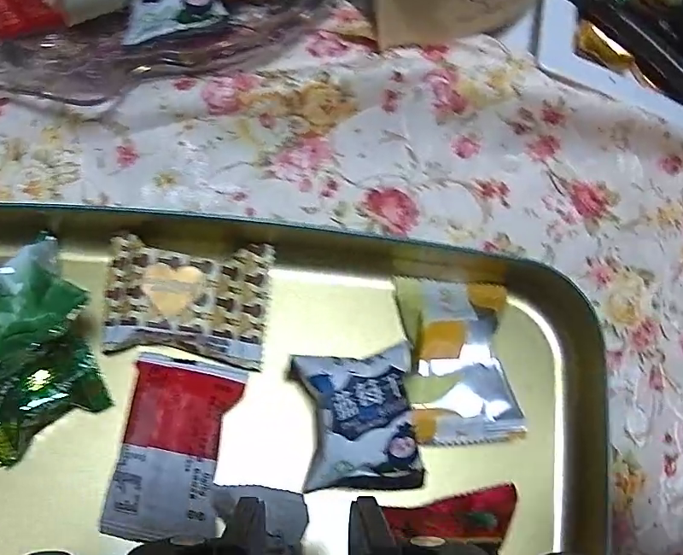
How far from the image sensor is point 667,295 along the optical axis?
30.3 cm

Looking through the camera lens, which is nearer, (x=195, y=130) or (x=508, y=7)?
(x=195, y=130)

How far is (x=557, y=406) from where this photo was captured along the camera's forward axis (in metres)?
0.272

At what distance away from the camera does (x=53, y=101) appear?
26.9cm

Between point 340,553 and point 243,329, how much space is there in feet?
0.324

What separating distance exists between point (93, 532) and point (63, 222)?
0.129 meters

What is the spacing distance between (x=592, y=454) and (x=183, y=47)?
25.7 cm

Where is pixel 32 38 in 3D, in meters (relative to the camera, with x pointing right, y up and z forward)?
(-0.151, 0.124, 0.276)

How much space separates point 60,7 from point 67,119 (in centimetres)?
6.0

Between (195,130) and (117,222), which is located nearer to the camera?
(117,222)

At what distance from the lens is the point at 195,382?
0.242 m

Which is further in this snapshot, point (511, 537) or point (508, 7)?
point (508, 7)

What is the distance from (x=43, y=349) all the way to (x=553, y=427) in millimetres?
218

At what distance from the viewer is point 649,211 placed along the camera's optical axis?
319 mm

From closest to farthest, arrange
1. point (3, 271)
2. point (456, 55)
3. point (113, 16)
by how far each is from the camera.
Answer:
point (3, 271), point (113, 16), point (456, 55)

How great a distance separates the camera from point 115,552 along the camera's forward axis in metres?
0.221

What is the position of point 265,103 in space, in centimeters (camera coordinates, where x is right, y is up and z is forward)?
(-3.4, 8.0, 28.3)

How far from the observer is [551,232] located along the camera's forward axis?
30.3cm

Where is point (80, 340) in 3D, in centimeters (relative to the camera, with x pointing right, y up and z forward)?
(-10.7, -2.4, 24.5)

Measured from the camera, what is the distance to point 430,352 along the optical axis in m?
0.258

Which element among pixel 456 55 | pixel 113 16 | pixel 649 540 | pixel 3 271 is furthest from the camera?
pixel 456 55

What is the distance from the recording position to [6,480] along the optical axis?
22.2 centimetres
